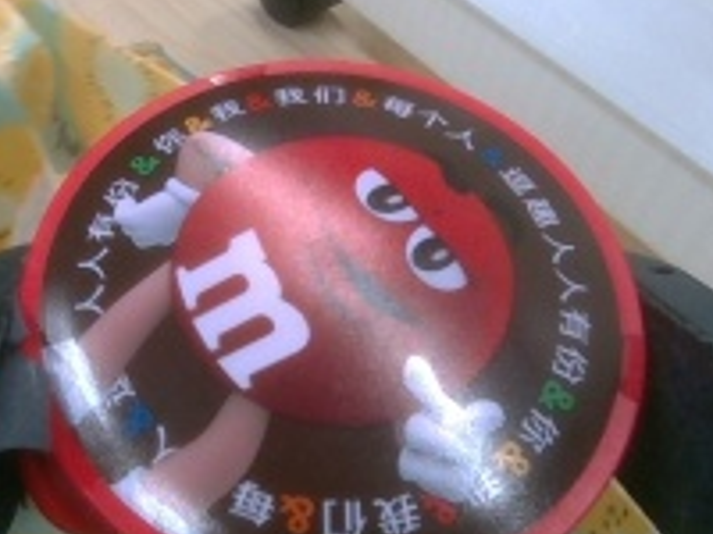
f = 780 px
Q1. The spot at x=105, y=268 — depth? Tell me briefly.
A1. 81 mm.

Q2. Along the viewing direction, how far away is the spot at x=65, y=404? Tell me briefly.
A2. Depth: 73 mm.

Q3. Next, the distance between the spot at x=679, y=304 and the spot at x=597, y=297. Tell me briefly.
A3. roughly 9 mm

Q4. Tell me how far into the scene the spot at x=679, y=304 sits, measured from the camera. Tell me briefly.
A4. The depth is 88 mm.

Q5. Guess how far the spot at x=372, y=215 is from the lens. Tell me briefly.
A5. About 87 mm.

